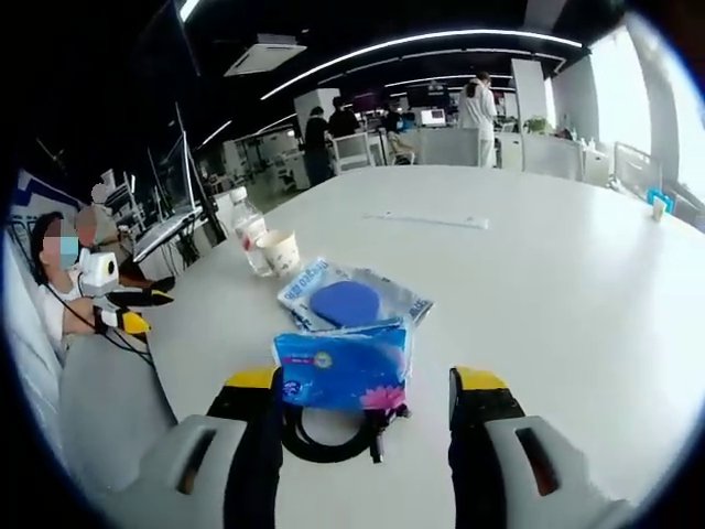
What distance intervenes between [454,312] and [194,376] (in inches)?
14.68

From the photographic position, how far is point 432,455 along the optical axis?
13.9 centimetres

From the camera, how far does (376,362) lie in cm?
18.6

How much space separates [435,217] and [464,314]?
0.290m

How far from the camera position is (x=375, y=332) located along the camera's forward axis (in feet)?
0.733

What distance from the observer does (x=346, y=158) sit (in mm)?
2712

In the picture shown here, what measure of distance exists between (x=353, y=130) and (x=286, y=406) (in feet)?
11.059

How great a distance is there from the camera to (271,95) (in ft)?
12.920

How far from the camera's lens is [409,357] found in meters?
0.175

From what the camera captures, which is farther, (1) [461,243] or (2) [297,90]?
(2) [297,90]

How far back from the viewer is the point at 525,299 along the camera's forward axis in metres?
0.249

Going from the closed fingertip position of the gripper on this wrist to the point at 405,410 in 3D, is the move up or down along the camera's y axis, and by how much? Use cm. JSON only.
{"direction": "down", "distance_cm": 6.9}

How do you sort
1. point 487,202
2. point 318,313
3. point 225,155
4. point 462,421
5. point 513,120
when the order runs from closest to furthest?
point 462,421
point 318,313
point 487,202
point 513,120
point 225,155

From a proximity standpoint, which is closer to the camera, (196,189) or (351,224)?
(351,224)

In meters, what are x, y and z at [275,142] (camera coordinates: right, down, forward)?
(-2.025, -2.942, 4.617)

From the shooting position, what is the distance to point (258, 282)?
416 mm

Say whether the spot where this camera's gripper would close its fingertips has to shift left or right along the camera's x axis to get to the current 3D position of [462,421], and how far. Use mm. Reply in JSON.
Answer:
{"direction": "right", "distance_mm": 24}

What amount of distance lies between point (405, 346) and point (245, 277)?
0.393 m

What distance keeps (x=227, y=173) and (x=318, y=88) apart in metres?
2.955

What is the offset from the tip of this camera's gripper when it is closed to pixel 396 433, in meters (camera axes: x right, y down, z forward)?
(0.018, 0.090, 0.036)

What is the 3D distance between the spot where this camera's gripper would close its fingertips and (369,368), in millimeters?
65

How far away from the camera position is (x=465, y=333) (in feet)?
0.778

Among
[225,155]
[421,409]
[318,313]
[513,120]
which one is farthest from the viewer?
[225,155]

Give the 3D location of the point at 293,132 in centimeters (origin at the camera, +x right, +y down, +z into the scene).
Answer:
(-164.8, -324.7, 472.8)

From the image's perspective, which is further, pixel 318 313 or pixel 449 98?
pixel 449 98

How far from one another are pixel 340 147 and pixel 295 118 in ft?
10.592

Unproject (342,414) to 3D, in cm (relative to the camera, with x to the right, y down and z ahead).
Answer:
(-1.9, 13.9, 18.7)
